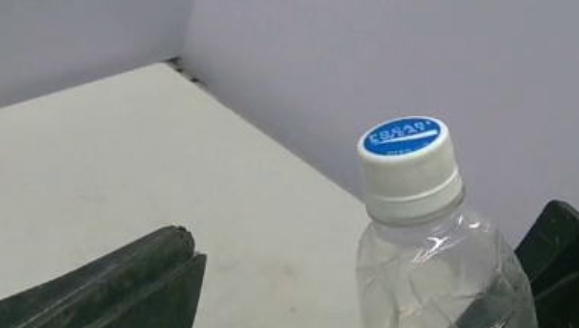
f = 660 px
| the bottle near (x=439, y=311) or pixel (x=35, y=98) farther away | Pixel (x=35, y=98). |
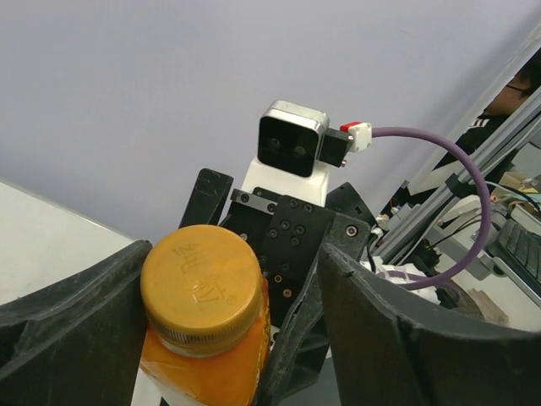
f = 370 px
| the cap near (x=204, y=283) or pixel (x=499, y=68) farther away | Pixel (x=499, y=68). |
